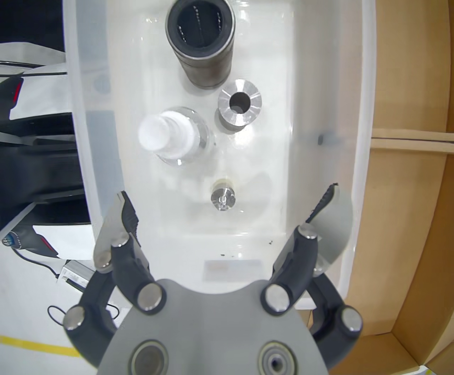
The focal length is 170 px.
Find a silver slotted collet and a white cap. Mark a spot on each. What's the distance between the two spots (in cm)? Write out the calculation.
Silver slotted collet: at (238, 106), depth ≈ 15.8 cm
White cap: at (170, 137), depth ≈ 7.2 cm
Gap across the image ≈ 6.4 cm
Depth gap = 15.8 - 7.2 = 8.6 cm
Distance = √(gap across the image² + depth gap²) = √(6.4² + 8.6²) = 10.7 cm
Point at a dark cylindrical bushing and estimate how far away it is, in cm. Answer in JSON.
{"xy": [200, 42], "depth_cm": 15.2}
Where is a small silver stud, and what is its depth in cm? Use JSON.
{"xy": [222, 198], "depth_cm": 17.6}
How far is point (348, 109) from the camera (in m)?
0.111
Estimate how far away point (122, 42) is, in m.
0.182
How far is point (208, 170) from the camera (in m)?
0.211
